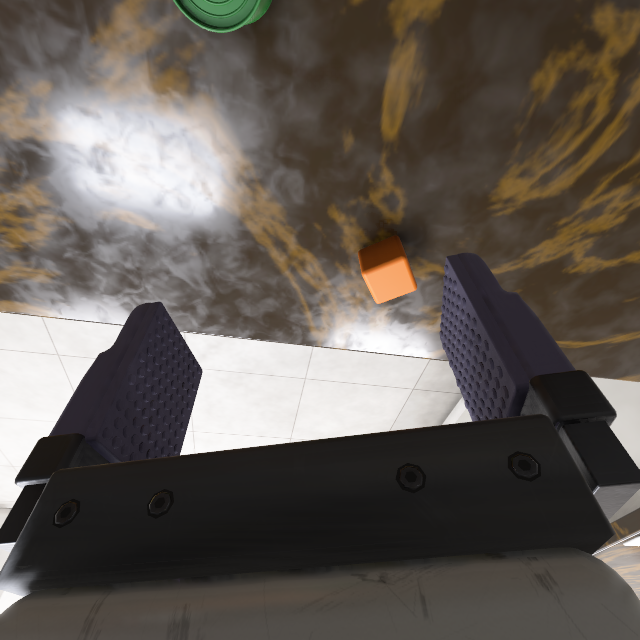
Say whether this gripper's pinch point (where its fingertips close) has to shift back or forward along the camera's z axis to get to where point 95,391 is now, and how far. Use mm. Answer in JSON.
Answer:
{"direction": "back", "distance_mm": 37}

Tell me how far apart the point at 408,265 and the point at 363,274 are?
1.87 inches

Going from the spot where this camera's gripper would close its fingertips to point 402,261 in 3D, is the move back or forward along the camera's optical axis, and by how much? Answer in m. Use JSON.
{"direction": "forward", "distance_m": 0.241}

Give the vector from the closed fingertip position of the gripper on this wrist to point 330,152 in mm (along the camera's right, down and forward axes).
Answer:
(14, -161, 216)

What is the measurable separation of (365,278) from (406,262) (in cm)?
4.5

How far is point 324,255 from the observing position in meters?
0.423

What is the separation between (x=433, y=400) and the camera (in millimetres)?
2058

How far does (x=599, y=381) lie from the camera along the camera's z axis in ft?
3.978

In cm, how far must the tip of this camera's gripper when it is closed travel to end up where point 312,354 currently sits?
165.4

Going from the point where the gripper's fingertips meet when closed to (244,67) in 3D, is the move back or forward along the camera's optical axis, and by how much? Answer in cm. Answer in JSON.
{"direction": "forward", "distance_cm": 16.9}

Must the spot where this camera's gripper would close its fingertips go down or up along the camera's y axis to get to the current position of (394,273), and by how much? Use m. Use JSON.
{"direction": "up", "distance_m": 0.049}

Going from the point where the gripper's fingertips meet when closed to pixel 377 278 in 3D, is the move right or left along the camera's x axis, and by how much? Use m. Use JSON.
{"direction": "right", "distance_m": 0.065}

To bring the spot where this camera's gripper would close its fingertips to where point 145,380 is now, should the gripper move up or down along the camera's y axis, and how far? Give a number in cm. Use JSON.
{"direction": "down", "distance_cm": 1.8}

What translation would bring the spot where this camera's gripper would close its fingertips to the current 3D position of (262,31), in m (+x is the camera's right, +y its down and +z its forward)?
(-0.041, -0.228, 0.154)

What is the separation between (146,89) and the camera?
309 mm

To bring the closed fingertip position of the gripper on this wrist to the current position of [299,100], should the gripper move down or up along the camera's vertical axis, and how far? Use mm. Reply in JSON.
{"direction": "up", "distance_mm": 193}

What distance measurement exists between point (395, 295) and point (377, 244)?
61 mm

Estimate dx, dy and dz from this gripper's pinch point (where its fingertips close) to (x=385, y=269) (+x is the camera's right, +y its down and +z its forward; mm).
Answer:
(73, -53, 247)

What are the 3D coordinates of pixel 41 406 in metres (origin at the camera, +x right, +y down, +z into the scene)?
(-1.541, 0.479, 1.997)

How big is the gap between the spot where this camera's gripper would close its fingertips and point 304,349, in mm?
1628
